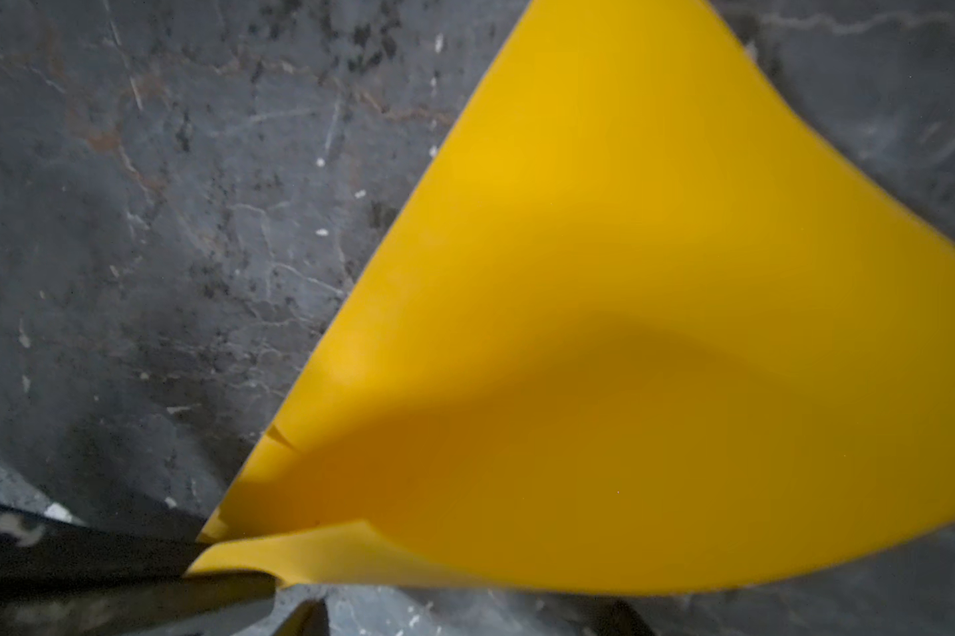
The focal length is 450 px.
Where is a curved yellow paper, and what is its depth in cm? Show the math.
Location: (663, 367)
Opposite edges: (385, 240), (881, 546)
Size in the image = sqrt((881 - 385)^2 + (546 - 240)^2) = 583 px
True size ≈ 10.5 cm
Distance from the camera = focal length * true size / size in the image = 450 * 10.5 / 583 = 8.1 cm
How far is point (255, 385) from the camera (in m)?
0.108
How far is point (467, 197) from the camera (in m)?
0.085
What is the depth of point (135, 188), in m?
0.107
